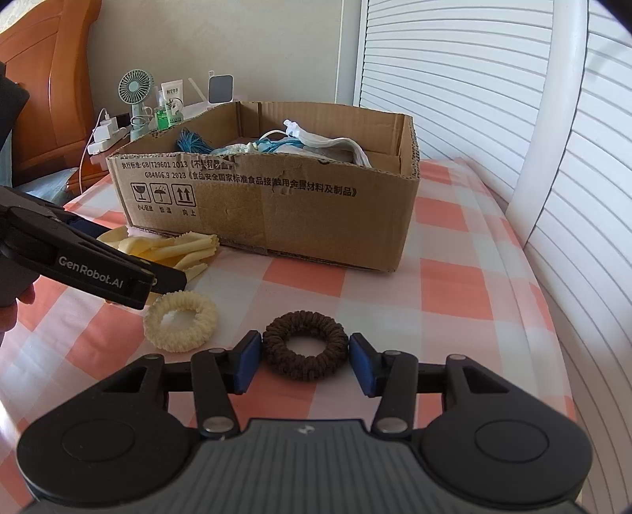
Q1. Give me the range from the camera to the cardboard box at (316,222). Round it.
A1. 19 cm

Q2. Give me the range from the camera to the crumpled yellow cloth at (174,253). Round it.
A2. 19 cm

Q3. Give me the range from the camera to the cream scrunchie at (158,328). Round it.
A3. 16 cm

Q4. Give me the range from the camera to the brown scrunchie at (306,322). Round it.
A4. 15 cm

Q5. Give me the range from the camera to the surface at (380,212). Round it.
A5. 18 cm

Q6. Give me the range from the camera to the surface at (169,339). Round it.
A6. 15 cm

